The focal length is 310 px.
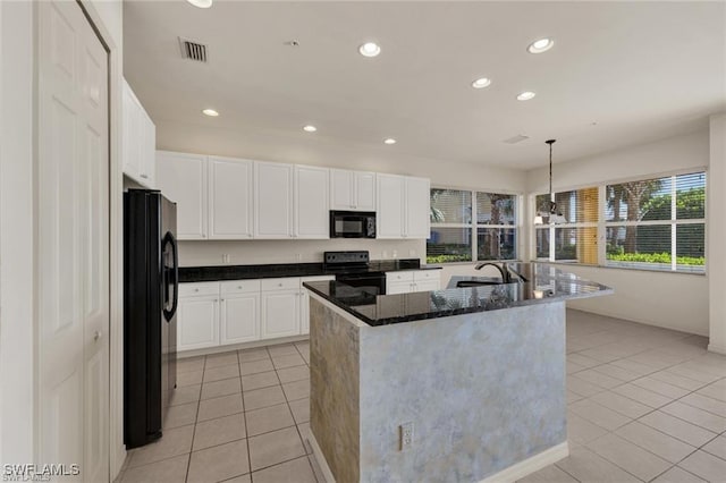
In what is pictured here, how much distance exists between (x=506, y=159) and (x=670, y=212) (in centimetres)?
254

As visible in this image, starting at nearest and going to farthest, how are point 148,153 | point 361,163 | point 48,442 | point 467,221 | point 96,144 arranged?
point 48,442 < point 96,144 < point 148,153 < point 361,163 < point 467,221

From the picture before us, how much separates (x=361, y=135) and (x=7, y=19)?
3814mm

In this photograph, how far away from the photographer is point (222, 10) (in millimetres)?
2000

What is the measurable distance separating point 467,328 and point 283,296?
283 cm

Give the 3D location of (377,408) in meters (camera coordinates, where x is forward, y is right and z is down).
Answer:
(1.38, 0.06, 0.75)

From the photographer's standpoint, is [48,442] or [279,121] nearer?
[48,442]

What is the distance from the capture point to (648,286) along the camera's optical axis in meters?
4.85

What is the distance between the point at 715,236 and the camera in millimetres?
3729

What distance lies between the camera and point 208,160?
3805 millimetres

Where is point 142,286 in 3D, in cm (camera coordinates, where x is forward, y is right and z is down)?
(200, -144, 29)

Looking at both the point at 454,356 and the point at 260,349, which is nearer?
the point at 454,356

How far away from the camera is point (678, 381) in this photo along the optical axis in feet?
9.71

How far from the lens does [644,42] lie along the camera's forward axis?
7.55 ft

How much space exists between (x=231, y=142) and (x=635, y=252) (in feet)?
21.7

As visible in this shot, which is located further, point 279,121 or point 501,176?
point 501,176

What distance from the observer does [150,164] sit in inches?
101

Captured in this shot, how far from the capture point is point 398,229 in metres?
5.01

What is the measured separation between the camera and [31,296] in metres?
1.04

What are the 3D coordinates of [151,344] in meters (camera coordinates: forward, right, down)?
(2.05, -1.42, 0.69)

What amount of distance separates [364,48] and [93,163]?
6.42ft

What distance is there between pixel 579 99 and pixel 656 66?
26.3 inches

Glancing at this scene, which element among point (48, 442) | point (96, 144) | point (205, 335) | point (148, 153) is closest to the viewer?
point (48, 442)
